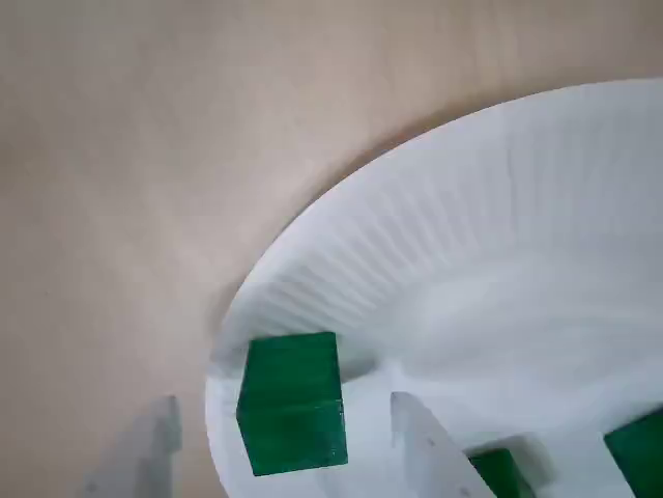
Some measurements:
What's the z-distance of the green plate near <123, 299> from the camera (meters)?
Not in the image

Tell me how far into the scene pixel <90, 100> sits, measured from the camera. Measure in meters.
0.078 m

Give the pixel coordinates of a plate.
<497, 260>

